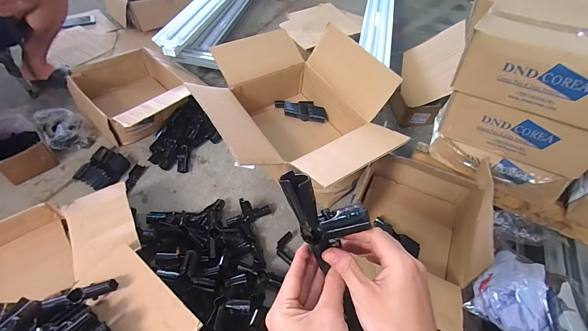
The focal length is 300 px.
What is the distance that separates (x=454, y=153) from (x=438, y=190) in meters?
0.235

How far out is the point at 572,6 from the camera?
2.248ft

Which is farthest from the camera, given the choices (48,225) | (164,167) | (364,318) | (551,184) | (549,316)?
(164,167)

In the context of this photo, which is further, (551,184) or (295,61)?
(295,61)

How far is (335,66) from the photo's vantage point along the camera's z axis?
0.853 meters

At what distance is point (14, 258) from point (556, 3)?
142.6 centimetres

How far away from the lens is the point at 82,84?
1135 mm

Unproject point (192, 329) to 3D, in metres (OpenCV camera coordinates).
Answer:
(-0.194, 0.316, 0.584)

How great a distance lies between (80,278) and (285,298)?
56.7 cm

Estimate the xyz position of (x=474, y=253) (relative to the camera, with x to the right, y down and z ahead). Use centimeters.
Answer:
(39.0, 19.0, 65.6)

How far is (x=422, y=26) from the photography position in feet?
5.693

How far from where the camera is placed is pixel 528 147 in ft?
2.235

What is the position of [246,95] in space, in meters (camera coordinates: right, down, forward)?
(-0.142, -0.211, 0.909)

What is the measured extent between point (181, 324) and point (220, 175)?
507mm

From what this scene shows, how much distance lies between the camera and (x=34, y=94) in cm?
117.7

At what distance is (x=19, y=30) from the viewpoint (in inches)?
39.51

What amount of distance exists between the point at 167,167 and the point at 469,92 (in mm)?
885

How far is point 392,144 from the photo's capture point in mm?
701

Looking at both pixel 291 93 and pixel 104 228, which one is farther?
pixel 291 93

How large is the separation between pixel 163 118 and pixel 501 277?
3.595ft

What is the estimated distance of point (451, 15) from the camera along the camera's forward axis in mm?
1833

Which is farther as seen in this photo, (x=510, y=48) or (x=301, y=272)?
(x=510, y=48)

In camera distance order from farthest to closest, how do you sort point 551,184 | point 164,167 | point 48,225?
point 164,167 → point 48,225 → point 551,184
